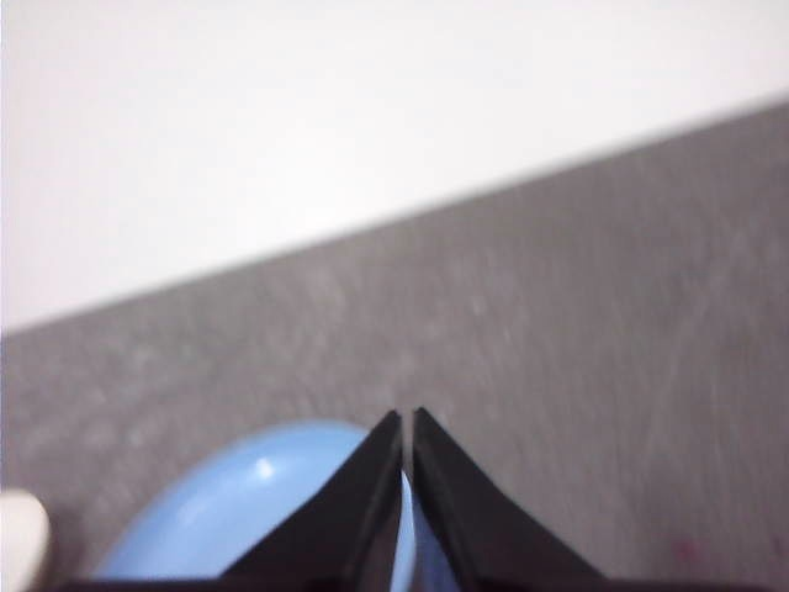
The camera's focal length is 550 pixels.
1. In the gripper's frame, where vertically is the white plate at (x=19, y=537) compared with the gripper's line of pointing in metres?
0.239 m down
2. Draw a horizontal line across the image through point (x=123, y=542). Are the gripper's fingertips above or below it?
Above
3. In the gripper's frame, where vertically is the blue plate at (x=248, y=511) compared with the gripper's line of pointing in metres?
0.189 m down
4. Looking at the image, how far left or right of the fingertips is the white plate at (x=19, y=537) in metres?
0.282 m to the left
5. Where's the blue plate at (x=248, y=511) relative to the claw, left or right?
Left
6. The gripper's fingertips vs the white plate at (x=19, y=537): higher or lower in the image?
Higher
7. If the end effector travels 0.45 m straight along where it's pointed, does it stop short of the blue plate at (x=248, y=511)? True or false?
False
